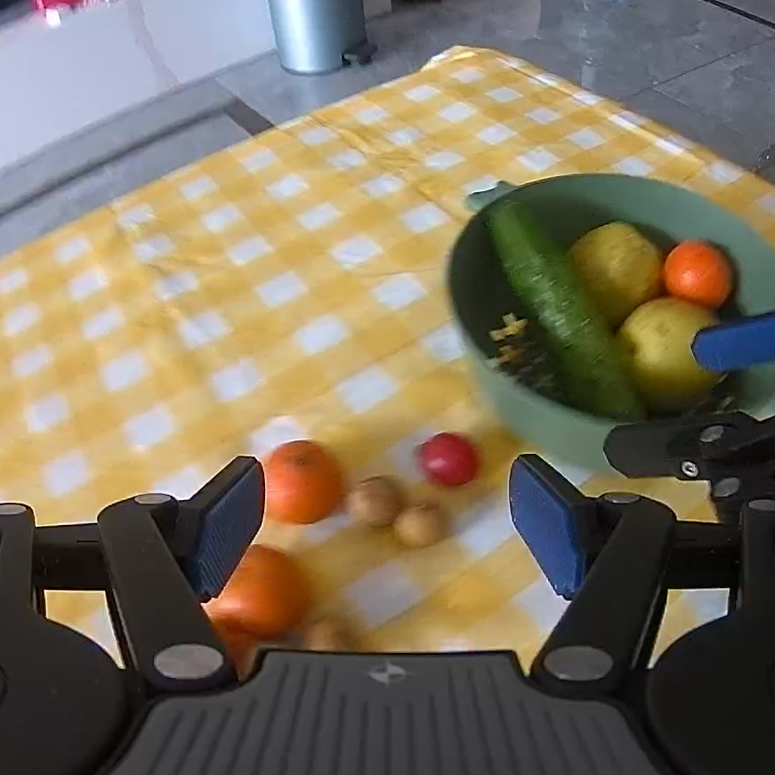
- If something struck the cucumber on its left as seen in the photo, would the cucumber move toward the middle or the edge of the frame?
1. the edge
2. the middle
- 1. the edge
- Panning which way, right or left, would be sensible if you want the cucumber centred in the shot?
1. left
2. right
- 2. right
